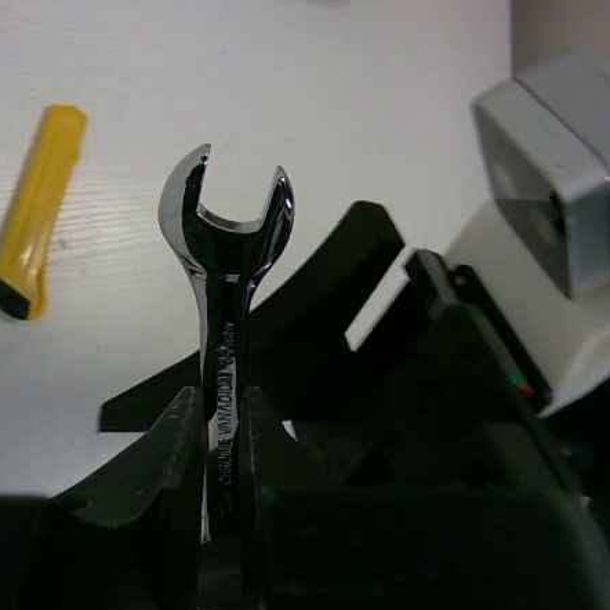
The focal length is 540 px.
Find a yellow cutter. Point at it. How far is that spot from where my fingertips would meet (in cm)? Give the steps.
Where the fingertips would meet: pixel (222, 398), depth ≈ 14.9 cm
Yellow cutter: pixel (17, 283), depth ≈ 28.9 cm
Forward = object depth − fingertip depth = 28.9 − 14.9 = 14.0 cm
Right of the fingertips ≈ -11.6 cm
Down from the fingertips ≈ -4.6 cm
Straight-line distance = √(forward² + right² + down²) = √(14.0² + (-11.6)² + (-4.6)²) = 18.8 cm
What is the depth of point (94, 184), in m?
0.324
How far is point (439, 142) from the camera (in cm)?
55.9
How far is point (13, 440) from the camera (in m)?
0.306
